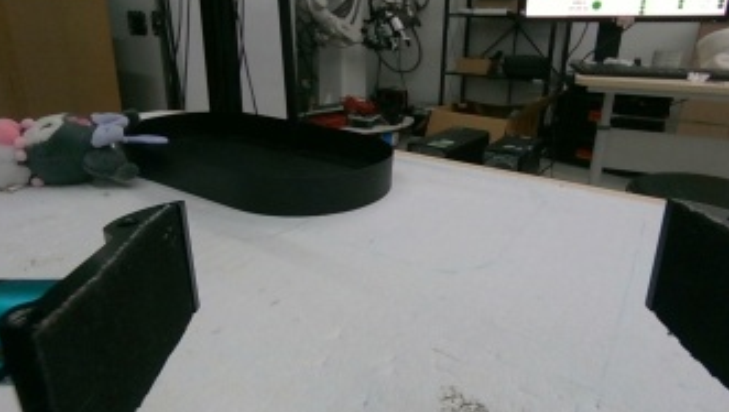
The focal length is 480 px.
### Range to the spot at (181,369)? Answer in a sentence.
Along the camera's viewing axis, the spot at (181,369) is 19.4 centimetres out.

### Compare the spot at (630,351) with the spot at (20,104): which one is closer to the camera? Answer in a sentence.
Of the spot at (630,351) and the spot at (20,104), the camera is closer to the spot at (630,351).

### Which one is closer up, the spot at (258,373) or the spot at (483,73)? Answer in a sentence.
The nearer to the camera, of the spot at (258,373) and the spot at (483,73), is the spot at (258,373).

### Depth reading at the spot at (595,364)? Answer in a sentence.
Seen from the camera, the spot at (595,364) lies at a depth of 19.8 centimetres.

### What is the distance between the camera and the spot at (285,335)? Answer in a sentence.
The photo places the spot at (285,335) at a depth of 21.5 centimetres.

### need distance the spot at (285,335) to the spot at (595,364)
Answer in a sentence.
Going straight from the spot at (285,335) to the spot at (595,364) covers 13.3 centimetres.

